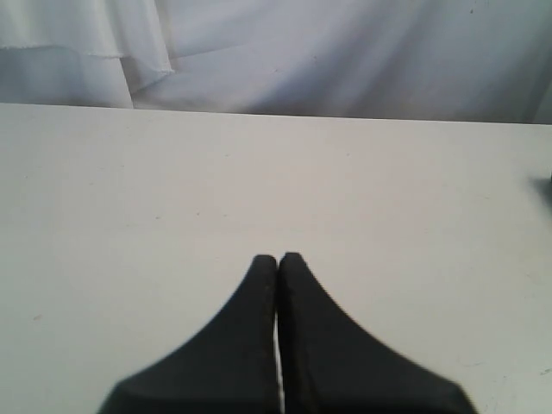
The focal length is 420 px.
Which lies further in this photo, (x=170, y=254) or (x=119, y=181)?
(x=119, y=181)

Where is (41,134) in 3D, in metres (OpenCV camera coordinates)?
(-0.332, -0.075, 0.612)

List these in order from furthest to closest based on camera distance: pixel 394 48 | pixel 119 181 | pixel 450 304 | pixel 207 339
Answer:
pixel 394 48 → pixel 119 181 → pixel 450 304 → pixel 207 339

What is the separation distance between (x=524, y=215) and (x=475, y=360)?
8.46 inches

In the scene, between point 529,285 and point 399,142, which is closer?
point 529,285

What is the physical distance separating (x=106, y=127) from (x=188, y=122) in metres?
0.120

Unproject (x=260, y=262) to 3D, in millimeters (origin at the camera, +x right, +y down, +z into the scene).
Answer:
(-4, 20, 110)

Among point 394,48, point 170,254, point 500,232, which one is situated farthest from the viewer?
point 394,48

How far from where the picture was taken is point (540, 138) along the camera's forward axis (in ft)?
2.021

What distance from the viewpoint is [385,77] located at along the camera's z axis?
2.574ft

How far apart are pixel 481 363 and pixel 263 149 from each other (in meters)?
0.365

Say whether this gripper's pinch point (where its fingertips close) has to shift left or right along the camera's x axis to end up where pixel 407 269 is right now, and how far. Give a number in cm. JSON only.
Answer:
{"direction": "right", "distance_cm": 12.0}

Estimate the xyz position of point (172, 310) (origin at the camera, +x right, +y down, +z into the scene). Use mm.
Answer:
(-82, 100, 347)

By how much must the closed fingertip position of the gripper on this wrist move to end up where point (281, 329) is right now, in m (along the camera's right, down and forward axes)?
(0.000, 0.002, -0.017)

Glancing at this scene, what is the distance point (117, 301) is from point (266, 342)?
318mm

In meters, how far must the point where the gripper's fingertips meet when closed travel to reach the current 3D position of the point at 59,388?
0.249

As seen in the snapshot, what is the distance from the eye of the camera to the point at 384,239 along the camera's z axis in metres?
0.424

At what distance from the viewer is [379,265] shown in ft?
1.292

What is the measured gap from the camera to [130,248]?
1.342 ft

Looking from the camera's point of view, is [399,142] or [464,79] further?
[464,79]

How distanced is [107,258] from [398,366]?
379 millimetres

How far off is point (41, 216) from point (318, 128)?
1.256 feet

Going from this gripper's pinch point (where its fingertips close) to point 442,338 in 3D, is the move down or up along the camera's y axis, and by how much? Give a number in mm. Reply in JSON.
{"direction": "down", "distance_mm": 83}

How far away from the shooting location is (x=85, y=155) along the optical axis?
56.2cm

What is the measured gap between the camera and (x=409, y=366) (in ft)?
0.209

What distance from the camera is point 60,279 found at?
37.5 cm

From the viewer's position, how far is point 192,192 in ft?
1.607
